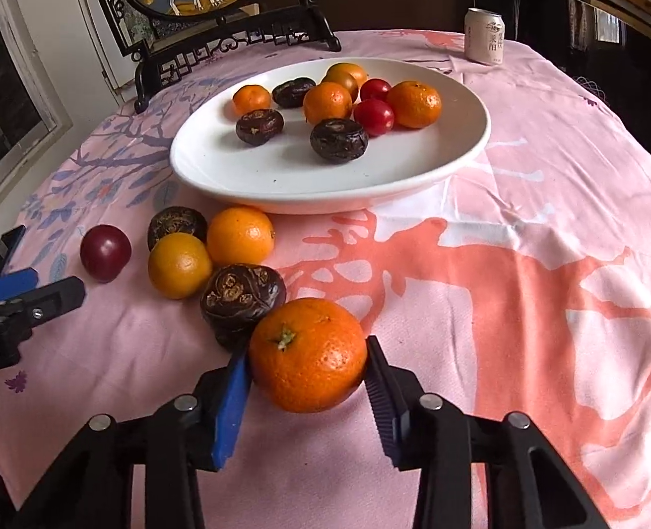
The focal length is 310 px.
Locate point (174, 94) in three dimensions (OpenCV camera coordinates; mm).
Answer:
(-264, -306, 434)

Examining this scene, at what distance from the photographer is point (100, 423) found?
0.192ft

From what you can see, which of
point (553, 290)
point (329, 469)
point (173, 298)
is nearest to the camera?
point (329, 469)

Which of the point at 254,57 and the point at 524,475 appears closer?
the point at 524,475

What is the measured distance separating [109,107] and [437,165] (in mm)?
1578

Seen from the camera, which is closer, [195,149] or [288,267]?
[288,267]

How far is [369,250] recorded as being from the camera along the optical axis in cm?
16.5

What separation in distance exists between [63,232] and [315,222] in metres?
0.278

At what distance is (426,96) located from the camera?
0.201m

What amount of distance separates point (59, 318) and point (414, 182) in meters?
0.263

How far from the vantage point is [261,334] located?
10.7 cm

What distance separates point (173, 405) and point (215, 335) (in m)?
0.065

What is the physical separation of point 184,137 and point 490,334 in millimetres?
262

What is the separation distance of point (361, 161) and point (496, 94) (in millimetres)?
212

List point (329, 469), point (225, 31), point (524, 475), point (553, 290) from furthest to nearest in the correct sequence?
point (225, 31) → point (553, 290) → point (329, 469) → point (524, 475)

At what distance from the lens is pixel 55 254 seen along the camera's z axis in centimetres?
21.6

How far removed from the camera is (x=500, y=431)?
6.6 centimetres

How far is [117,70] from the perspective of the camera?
0.993 metres

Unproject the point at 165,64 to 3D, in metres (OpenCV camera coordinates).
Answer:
(-0.308, -0.396, 0.446)

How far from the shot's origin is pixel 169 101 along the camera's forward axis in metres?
0.415

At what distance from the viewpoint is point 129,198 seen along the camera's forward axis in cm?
24.3

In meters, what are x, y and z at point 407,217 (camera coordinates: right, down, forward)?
(0.049, -0.028, 0.176)

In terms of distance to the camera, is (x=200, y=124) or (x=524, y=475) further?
(x=200, y=124)
